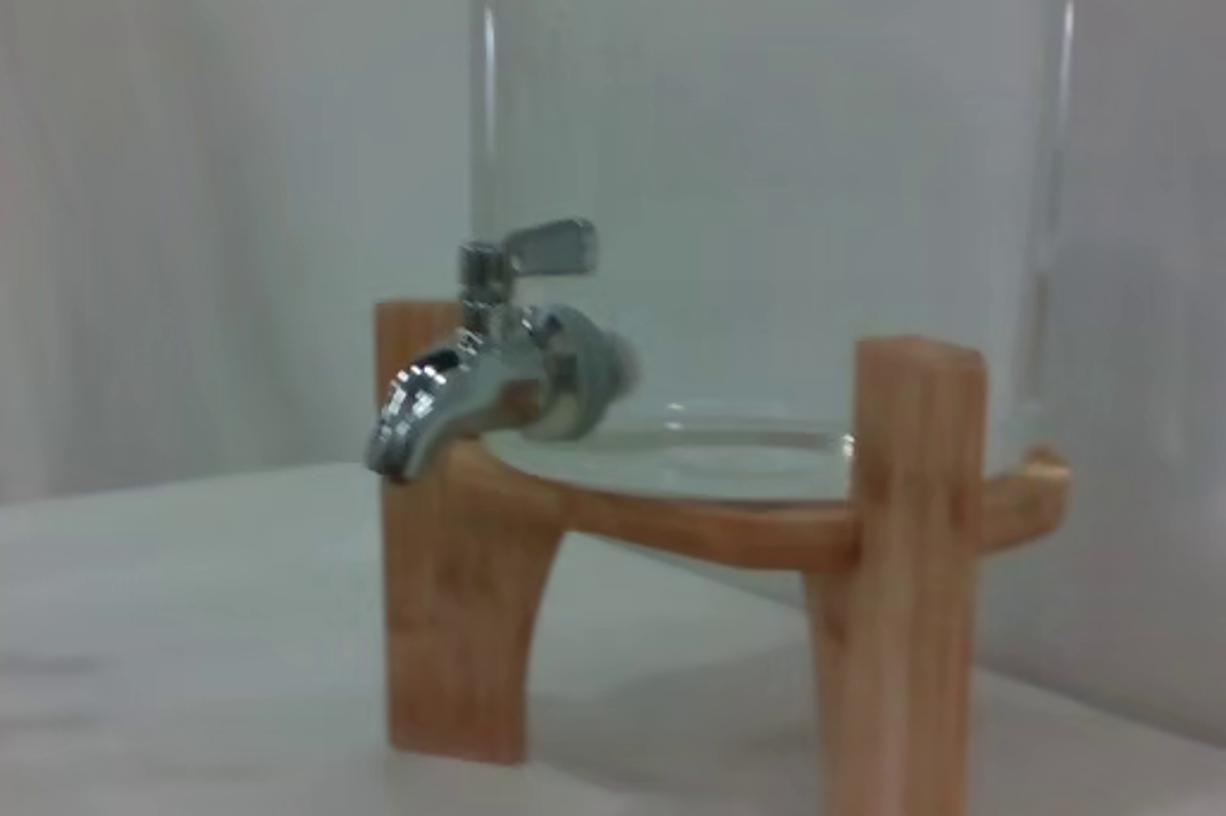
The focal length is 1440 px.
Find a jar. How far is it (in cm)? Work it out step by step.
Location: (800, 118)
Endpoints: (475, 211), (1053, 211)
Apparent size = 1053 − 475 = 578 px
Real size ≈ 14.2 cm
Distance = focal length × real size ÷ apparent size = 1440 × 14.2 ÷ 578 = 35.4 cm
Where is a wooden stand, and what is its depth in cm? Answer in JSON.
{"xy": [888, 559], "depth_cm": 32.2}
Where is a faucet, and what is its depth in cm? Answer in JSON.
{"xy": [540, 373], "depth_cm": 34.9}
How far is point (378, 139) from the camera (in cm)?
85.6
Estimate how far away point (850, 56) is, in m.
0.325
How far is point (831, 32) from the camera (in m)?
0.323
